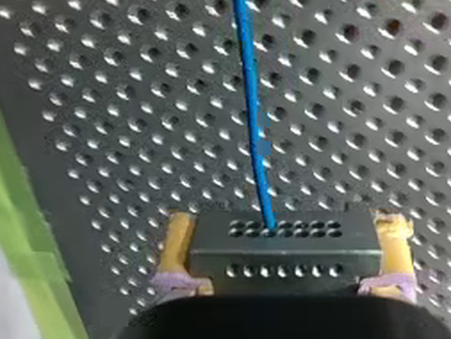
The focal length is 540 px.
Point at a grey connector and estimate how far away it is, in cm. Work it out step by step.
Location: (284, 264)
Edge pixels: (186, 251), (382, 251)
Apparent span = 382 - 186 = 196 px
True span: about 4.1 cm
Distance = focal length * true span / apparent span = 540 * 4.1 / 196 = 11.3 cm
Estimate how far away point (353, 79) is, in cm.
26.6
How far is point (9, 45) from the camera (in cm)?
28.3
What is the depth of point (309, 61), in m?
0.263
